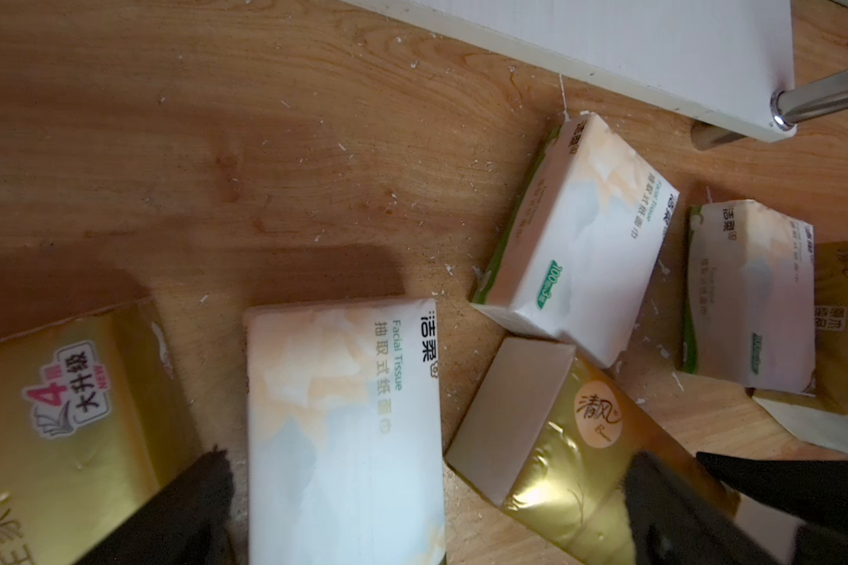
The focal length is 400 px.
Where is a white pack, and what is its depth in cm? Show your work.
Position in the image: (340, 443)
Edges: (248, 456), (442, 454)
Size in pixels = √((442 - 248)² + (456 - 454)²) = 194 px
Real size ≈ 8.6 cm
Distance from the camera = focal length · real size / size in pixels = 400 · 8.6 / 194 = 17.7 cm
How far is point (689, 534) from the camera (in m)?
0.07
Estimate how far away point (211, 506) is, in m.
0.09
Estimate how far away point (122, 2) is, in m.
0.20
